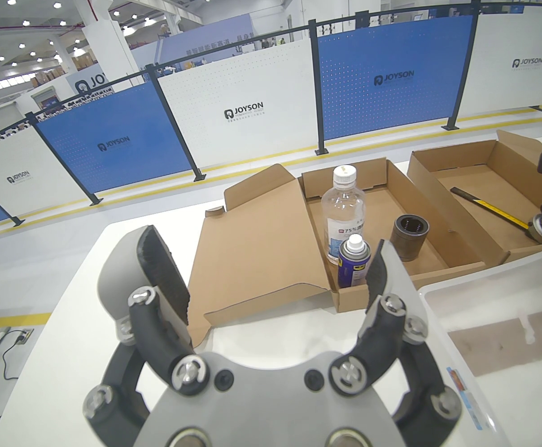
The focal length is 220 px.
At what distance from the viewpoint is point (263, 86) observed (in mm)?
2040

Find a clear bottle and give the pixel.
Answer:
(343, 216)

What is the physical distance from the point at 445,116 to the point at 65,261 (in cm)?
405.5

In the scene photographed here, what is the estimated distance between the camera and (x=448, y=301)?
288 millimetres

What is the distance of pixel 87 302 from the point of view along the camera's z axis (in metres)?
0.447

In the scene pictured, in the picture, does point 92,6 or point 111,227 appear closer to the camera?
point 111,227

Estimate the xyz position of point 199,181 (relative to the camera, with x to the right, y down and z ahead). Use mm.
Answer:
(-804, -472, 2425)

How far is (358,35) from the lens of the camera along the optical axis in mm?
1794

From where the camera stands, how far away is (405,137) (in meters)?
2.275

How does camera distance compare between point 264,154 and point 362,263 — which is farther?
point 264,154

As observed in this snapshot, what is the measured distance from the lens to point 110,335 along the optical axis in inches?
14.96

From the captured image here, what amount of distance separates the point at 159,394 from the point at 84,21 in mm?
3248

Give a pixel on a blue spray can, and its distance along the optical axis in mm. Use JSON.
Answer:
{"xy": [353, 262], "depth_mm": 298}

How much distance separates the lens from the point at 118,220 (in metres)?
2.156

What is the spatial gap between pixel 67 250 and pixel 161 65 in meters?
1.943

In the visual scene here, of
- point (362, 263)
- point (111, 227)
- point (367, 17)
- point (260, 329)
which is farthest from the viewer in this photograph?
point (367, 17)

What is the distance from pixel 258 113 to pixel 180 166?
1.077m

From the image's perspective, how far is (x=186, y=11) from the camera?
2.089 m

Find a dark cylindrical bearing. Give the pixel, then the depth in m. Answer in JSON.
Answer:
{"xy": [410, 235], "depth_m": 0.334}

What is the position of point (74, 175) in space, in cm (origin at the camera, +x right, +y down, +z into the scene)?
(-237.9, -57.9, 246.4)
